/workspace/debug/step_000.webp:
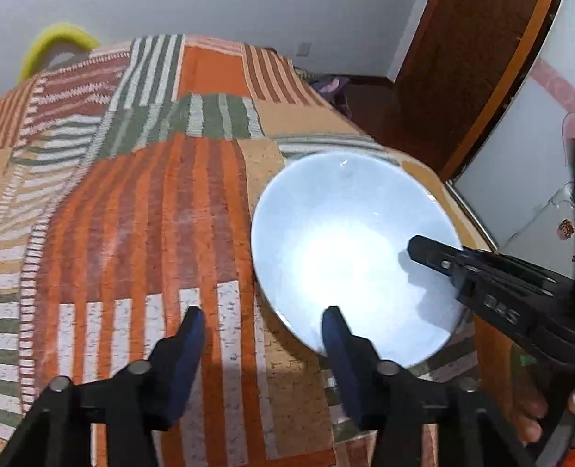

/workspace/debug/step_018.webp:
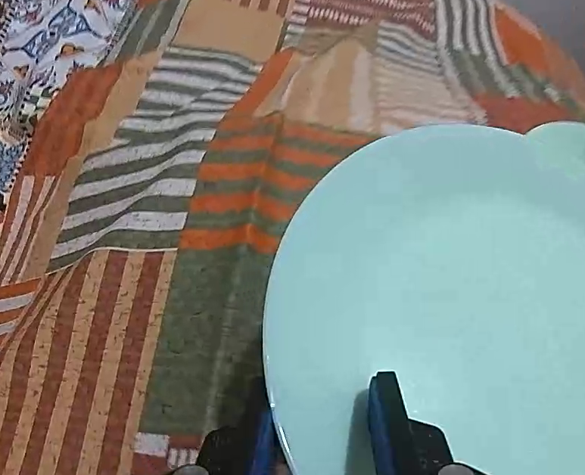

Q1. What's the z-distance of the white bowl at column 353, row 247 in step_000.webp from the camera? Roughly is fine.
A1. About 197mm.

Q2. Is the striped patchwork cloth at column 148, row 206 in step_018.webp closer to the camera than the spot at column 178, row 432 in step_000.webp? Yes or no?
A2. No.

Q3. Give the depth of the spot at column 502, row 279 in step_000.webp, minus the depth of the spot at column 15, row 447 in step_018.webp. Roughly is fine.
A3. -72mm.

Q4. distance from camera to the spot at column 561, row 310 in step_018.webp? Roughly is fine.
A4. About 140mm.

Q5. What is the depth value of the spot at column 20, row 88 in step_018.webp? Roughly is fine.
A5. About 479mm.

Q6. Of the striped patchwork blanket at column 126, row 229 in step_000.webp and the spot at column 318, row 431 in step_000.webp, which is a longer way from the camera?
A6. The striped patchwork blanket at column 126, row 229 in step_000.webp.

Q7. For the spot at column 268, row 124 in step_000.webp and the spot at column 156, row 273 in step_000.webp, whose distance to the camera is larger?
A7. The spot at column 268, row 124 in step_000.webp.

